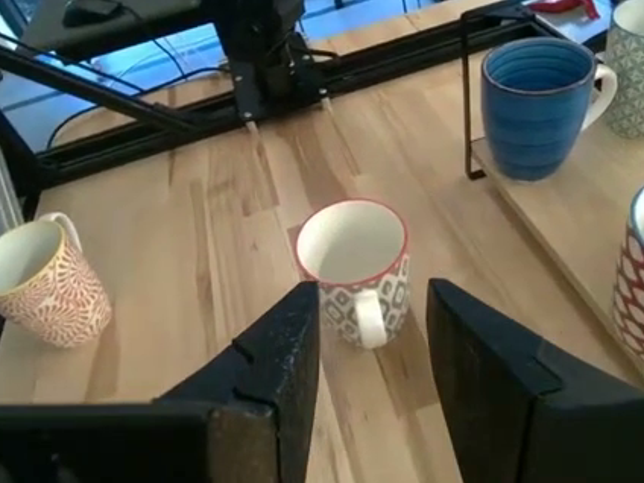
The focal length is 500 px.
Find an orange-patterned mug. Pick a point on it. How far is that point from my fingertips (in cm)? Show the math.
Where the fingertips would meet: pixel (375, 300), depth ≈ 10.9 cm
Orange-patterned mug: pixel (61, 309), depth ≈ 43.4 cm
Ahead = object depth - fingertip depth = 43.4 - 10.9 = 32.5 cm
Right of the fingertips ≈ -24.7 cm
Down from the fingertips ≈ 6.3 cm
Total distance = √(ahead² + right² + down²) = √(32.5² + (-24.7)² + 6.3²) = 41.3 cm
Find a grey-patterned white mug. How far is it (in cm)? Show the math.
Location: (351, 245)
Opposite edges: (353, 199), (353, 342)
Size in the image = 342 - 199 = 143 px
Real size ≈ 11.3 cm
Distance = focal length · real size / size in the image = 500 · 11.3 / 143 = 39.5 cm
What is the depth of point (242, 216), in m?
0.563
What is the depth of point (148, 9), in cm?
89.4
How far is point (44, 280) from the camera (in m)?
0.411
